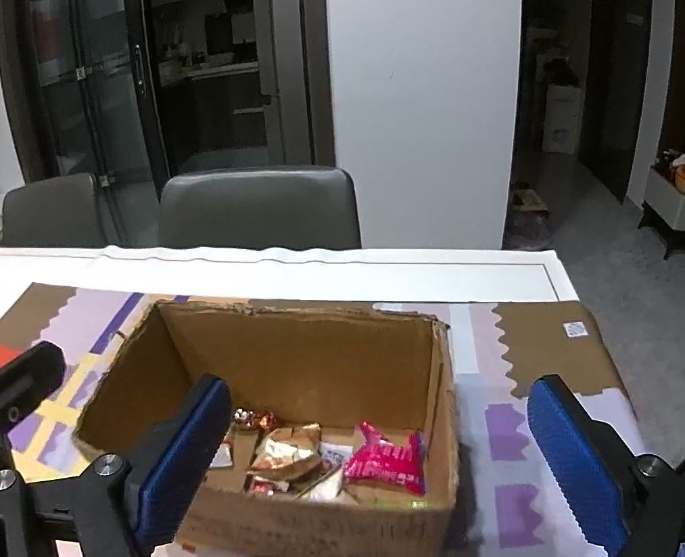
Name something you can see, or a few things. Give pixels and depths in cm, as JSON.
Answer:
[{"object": "gold foil packet", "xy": [289, 451], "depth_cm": 31.6}, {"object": "pink packet", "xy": [387, 461], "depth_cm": 30.4}]

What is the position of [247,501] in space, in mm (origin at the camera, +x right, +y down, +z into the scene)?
(-51, 116, 191)

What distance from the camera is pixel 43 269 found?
693mm

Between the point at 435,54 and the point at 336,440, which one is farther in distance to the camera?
the point at 435,54

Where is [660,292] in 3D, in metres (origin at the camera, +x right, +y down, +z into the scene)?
(1.471, 0.081, 1.533)

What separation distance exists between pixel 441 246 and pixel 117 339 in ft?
3.927

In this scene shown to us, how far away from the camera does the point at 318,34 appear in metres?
1.114

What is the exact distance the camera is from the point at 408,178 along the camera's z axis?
1353 millimetres

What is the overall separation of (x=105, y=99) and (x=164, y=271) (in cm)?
129.2

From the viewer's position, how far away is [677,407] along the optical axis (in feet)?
3.418

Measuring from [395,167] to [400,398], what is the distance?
1.110 m

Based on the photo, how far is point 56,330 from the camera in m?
0.535

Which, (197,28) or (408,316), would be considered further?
(197,28)

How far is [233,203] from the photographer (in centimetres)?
70.0

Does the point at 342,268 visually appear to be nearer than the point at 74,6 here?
Yes

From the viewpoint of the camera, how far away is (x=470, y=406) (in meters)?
0.392

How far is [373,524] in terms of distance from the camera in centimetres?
18.6

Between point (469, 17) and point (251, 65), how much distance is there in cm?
240.6
